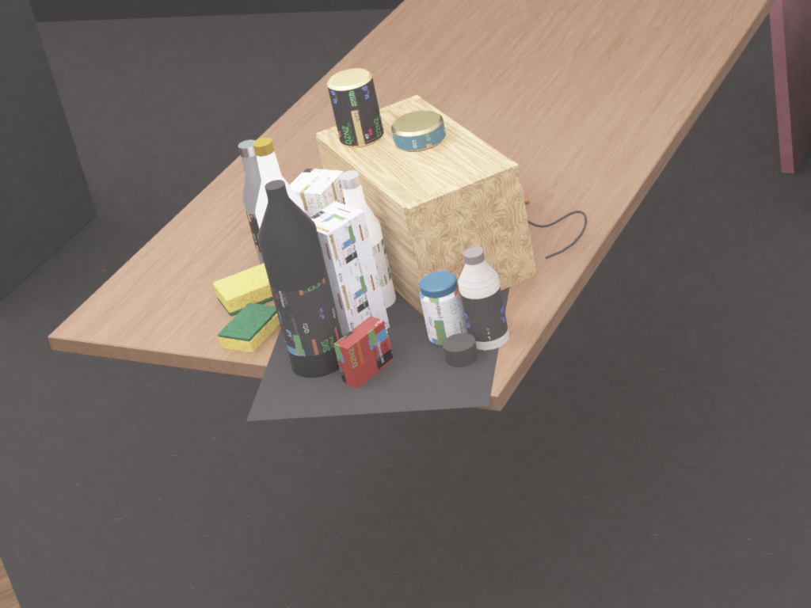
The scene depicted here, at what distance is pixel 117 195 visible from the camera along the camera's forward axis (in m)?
5.141

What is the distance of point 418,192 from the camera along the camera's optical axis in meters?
2.567

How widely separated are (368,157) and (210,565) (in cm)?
121.2

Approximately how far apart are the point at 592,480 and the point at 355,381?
118.6 cm

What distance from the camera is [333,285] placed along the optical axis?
2.541 meters

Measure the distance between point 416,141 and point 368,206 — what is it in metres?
0.128

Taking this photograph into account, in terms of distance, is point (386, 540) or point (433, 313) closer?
point (433, 313)

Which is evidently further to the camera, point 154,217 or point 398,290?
point 154,217

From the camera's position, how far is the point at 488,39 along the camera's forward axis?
3517 mm

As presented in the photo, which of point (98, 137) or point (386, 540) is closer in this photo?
point (386, 540)

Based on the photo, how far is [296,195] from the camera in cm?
263.3

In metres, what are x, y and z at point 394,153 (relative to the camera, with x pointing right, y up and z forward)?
(-0.017, 0.240, 2.693)

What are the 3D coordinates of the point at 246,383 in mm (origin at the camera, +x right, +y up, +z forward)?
(-388, -194, 4119)

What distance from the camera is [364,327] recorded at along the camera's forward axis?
251.0 cm

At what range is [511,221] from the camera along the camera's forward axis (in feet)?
8.601

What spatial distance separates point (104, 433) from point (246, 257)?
1283mm

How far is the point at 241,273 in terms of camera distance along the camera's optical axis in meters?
2.800
